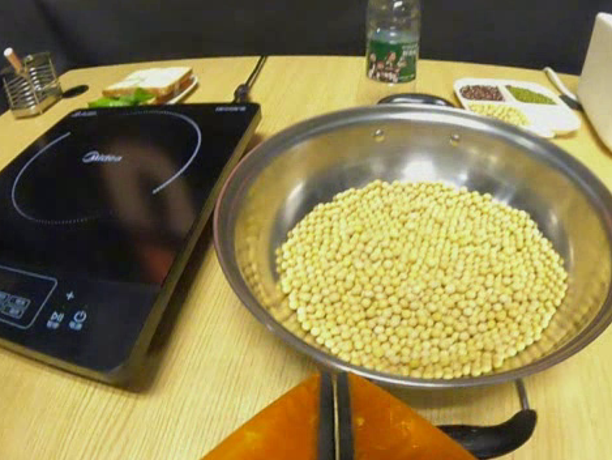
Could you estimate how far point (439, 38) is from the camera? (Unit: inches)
27.4 inches
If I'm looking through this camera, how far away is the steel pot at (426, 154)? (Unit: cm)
33.2 centimeters
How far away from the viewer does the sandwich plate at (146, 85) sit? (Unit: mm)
509 millimeters
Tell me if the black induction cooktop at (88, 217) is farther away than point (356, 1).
No
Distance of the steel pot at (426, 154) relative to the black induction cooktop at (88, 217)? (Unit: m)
0.274 meters
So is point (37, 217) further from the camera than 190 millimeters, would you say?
Yes
